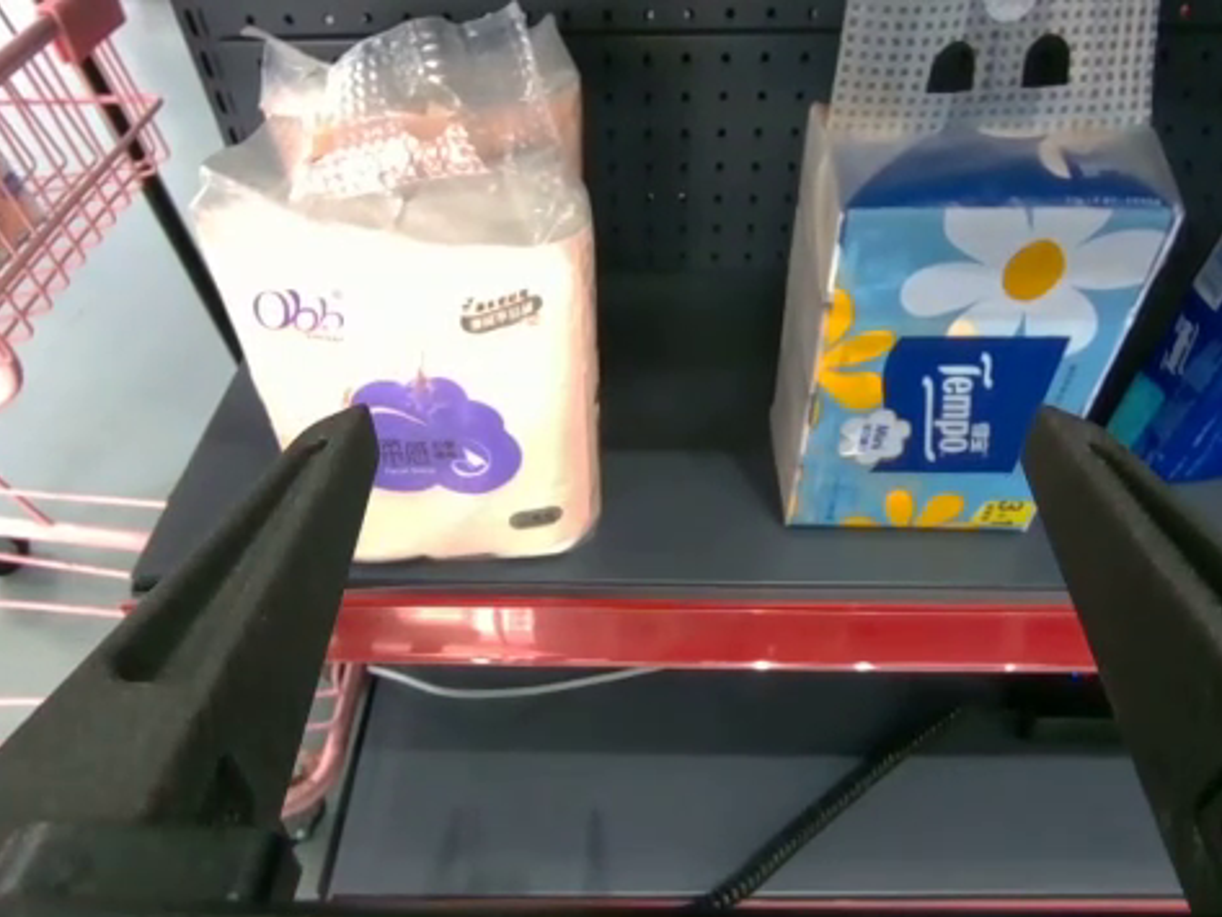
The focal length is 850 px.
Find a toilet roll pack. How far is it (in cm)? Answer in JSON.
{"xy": [393, 220], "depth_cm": 32.9}
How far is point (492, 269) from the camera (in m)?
0.328
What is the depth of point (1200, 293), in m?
0.412
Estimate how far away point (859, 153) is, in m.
0.331
